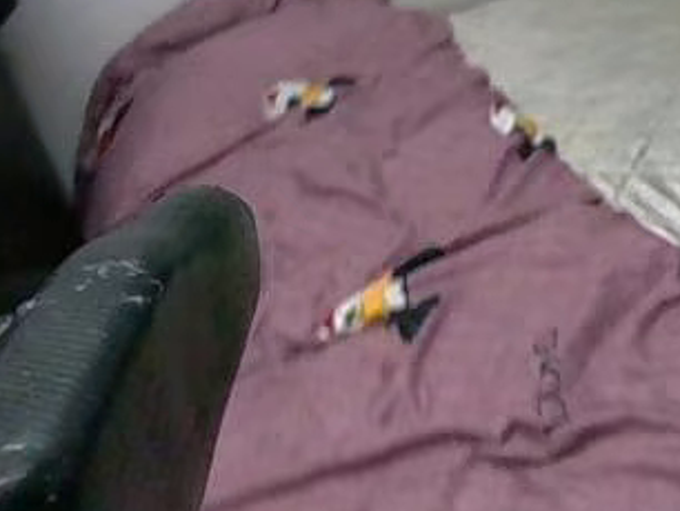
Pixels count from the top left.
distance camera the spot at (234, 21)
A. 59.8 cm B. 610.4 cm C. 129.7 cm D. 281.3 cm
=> C
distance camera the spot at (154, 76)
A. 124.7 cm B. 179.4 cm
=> A
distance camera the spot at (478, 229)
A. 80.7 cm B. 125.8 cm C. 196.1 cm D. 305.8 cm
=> A
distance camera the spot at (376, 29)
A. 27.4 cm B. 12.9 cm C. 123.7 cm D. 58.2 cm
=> C
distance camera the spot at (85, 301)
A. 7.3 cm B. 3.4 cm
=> A
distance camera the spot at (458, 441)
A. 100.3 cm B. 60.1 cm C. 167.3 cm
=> B
